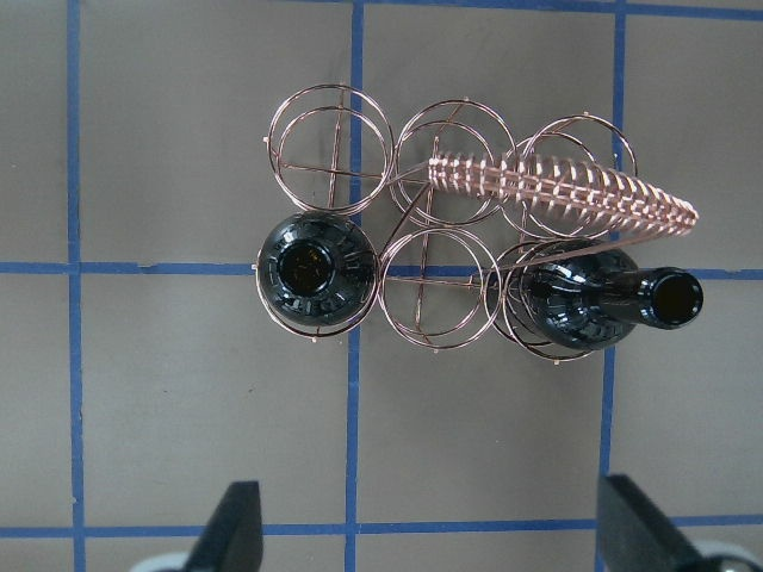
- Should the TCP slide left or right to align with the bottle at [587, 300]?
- right
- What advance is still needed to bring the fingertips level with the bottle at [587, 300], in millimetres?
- 165 mm
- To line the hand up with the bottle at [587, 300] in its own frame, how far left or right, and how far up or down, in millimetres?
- right: 106 mm, up: 35 mm
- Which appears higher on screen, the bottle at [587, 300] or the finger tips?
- the bottle at [587, 300]
